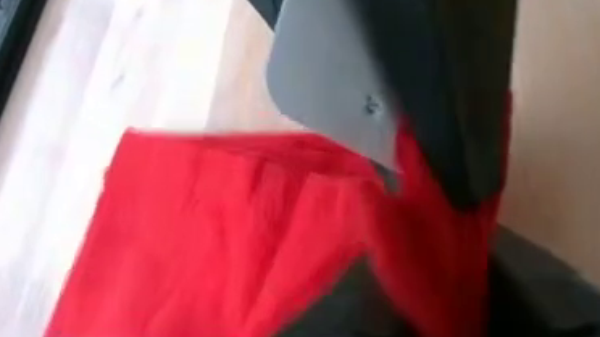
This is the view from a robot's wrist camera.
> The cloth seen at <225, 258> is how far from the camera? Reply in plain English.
Depth: 17.7 centimeters.
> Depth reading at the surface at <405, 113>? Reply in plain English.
Maybe 7.5 centimeters.
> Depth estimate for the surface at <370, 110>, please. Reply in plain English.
It's about 7.8 centimeters away.
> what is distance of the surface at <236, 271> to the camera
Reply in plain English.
Looks like 17.1 centimeters.
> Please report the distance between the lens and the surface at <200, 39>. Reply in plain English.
That's 24.9 centimeters.
